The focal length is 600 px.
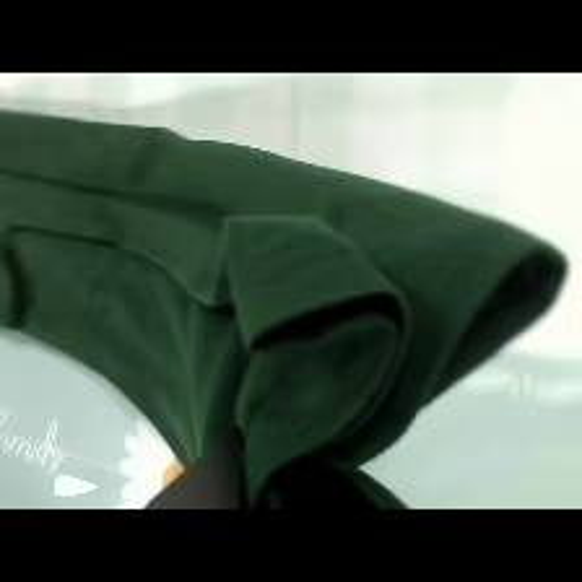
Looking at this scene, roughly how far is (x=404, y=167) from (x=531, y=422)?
14.6 centimetres

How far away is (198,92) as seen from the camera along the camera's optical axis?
1.216 feet

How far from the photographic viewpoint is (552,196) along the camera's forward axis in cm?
28.0

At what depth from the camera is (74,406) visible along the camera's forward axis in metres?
0.485

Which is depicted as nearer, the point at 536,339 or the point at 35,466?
the point at 536,339

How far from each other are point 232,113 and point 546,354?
222 mm

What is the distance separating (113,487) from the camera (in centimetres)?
47.7

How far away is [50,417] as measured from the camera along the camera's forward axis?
50.2cm

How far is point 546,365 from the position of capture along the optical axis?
294 mm

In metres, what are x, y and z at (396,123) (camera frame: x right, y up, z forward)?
(0.075, 0.104, 0.310)

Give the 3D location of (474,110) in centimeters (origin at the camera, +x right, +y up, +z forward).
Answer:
(10.8, 10.4, 29.0)

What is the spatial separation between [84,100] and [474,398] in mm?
323

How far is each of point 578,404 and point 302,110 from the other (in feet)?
0.690

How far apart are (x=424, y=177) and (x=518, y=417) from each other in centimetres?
13.2

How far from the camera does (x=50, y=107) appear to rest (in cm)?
43.7

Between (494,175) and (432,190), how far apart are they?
0.031 m

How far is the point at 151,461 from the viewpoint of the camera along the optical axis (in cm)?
45.1

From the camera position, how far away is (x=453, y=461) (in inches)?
12.90

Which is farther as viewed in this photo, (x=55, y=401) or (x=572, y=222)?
(x=55, y=401)

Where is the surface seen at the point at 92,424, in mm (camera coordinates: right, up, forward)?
(-129, -82, 478)

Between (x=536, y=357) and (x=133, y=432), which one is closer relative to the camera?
(x=536, y=357)
